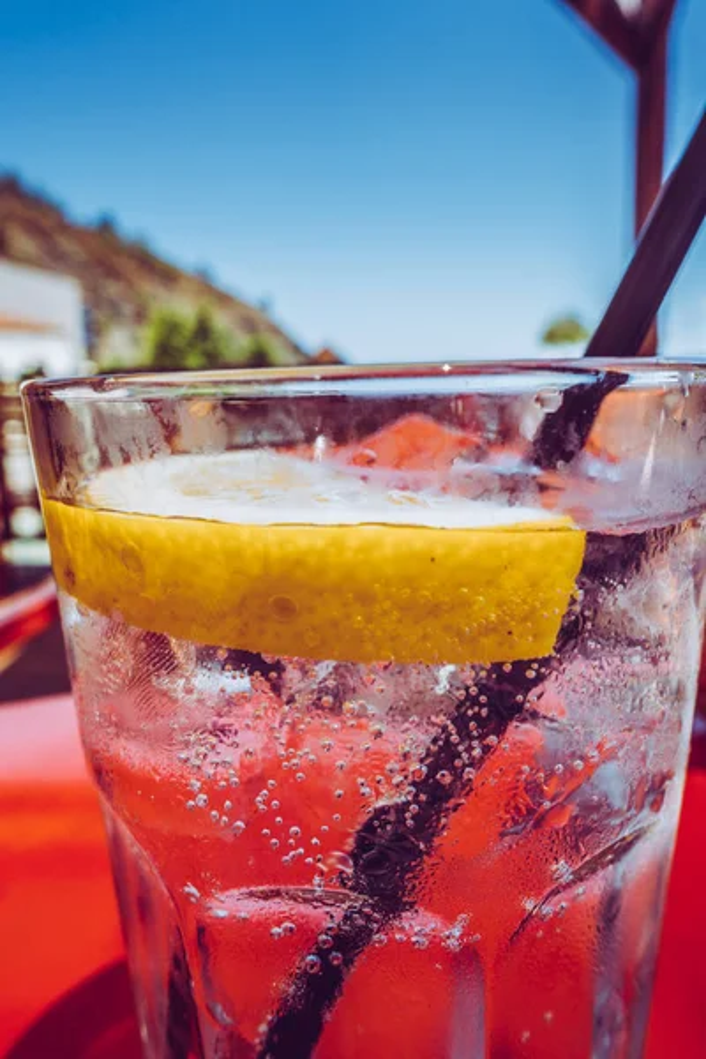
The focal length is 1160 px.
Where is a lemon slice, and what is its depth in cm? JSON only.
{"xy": [315, 560], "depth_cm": 13.2}
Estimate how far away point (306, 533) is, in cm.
13.3
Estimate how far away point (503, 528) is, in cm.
13.3
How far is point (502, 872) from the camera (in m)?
0.138
